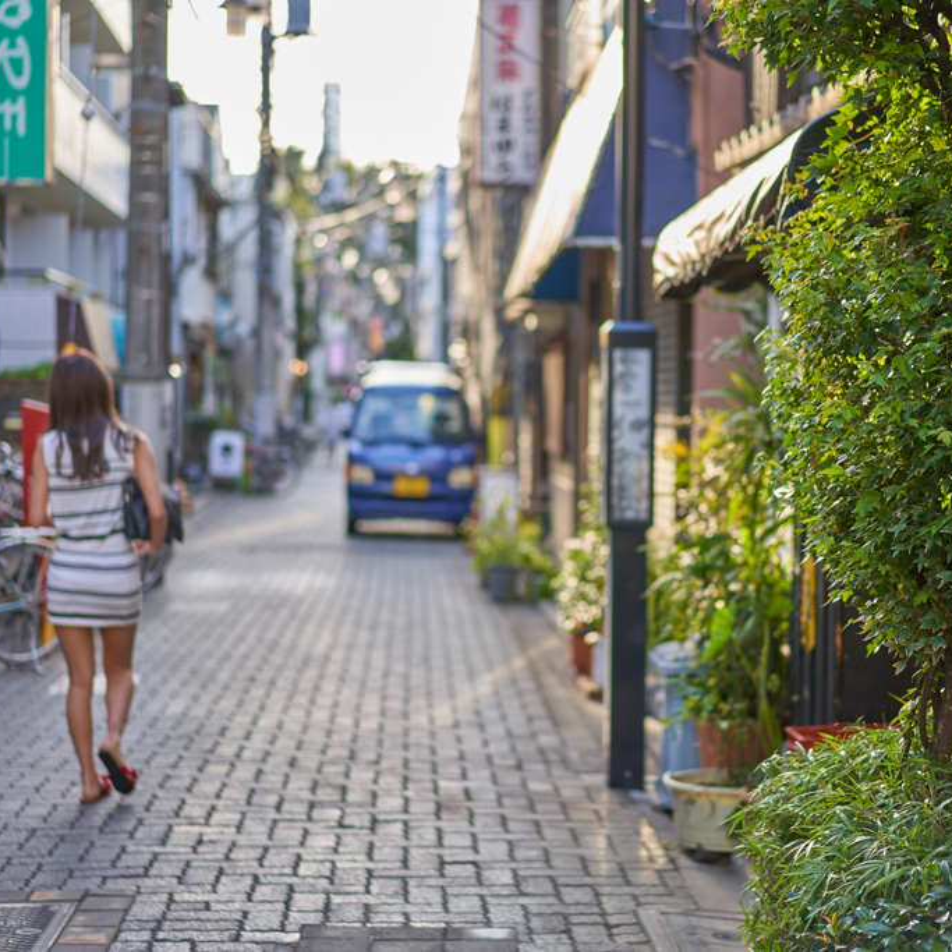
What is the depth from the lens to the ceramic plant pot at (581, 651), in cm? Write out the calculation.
Edge pixels: (580, 630), (584, 677)
Physical size across the view ≈ 33.4 cm
Size in the image = √((584 − 580)² + (677 − 630)²) = 47 px
Focal length ≈ 1710 px
Depth = focal length × physical size ÷ size in the image = 1710 × 33.4 ÷ 47 = 1215.2 cm
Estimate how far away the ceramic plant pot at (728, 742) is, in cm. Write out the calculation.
Edge pixels: (696, 744), (771, 749)
Physical size across the view ≈ 32.0 cm
Size in the image = √((771 − 696)² + (749 − 744)²) = 75 px
Depth = focal length × physical size ÷ size in the image = 1710 × 32.0 ÷ 75 = 729.6 cm
